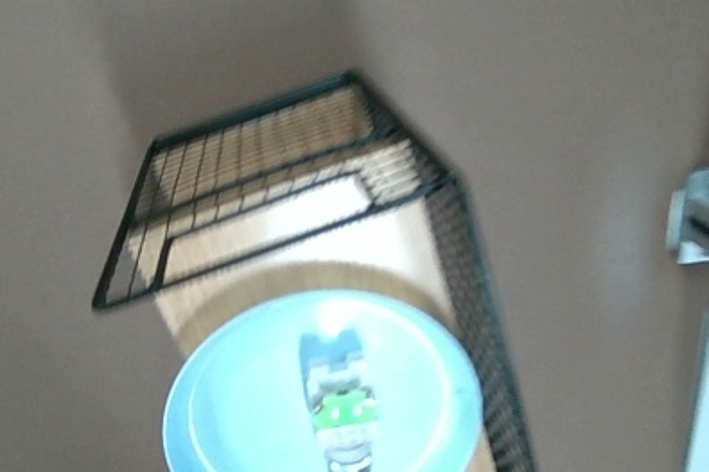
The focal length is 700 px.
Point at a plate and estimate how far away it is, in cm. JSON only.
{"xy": [322, 419], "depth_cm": 38.2}
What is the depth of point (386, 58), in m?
0.487
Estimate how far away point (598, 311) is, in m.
0.592
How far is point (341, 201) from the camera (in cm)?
30.2
